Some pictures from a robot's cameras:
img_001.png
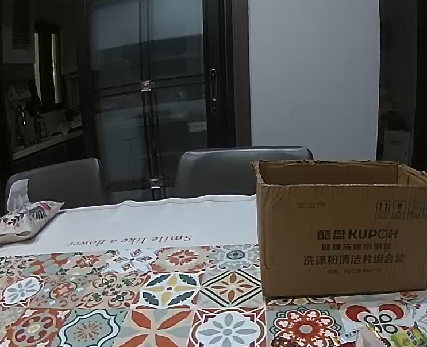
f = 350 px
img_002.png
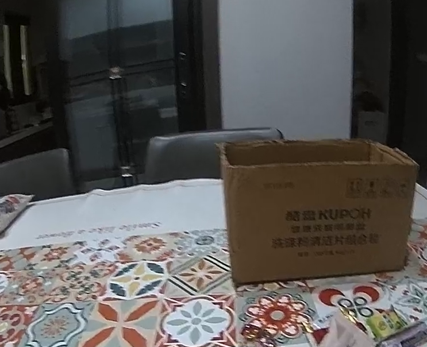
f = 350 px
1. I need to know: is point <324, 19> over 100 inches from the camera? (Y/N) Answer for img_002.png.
N
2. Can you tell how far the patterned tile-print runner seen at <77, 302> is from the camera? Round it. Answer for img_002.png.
It's about 17 inches away.
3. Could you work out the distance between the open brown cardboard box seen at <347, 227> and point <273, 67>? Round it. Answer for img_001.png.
It's about 51 inches.
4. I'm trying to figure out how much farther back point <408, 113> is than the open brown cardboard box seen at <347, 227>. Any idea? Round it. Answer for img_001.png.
Roughly 120 inches.
